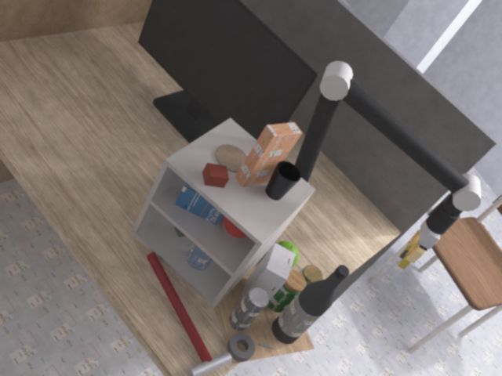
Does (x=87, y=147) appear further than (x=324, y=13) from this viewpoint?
No

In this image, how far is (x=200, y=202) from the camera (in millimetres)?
1378

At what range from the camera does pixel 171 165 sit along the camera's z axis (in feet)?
4.229

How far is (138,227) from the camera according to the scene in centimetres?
145.8

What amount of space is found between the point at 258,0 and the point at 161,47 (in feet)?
1.437

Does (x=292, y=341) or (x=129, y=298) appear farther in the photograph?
(x=292, y=341)

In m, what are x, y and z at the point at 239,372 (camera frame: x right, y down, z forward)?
(-0.044, 0.716, 2.192)

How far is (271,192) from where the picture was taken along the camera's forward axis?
134.0 cm

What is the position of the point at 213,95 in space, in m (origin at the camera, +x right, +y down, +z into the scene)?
(-0.117, -0.289, 1.775)

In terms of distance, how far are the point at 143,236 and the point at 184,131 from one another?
46.5 centimetres

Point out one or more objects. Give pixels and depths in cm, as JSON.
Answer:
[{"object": "monitor", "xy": [223, 66], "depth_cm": 171.0}, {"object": "box", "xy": [267, 153], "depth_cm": 126.8}]

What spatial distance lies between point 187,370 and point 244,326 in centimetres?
18.7

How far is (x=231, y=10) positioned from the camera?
1617mm

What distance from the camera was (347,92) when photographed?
4.470 ft

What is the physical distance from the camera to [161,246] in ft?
4.868

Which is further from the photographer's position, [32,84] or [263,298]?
[32,84]

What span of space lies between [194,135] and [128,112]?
218 millimetres

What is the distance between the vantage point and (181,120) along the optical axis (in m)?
1.848
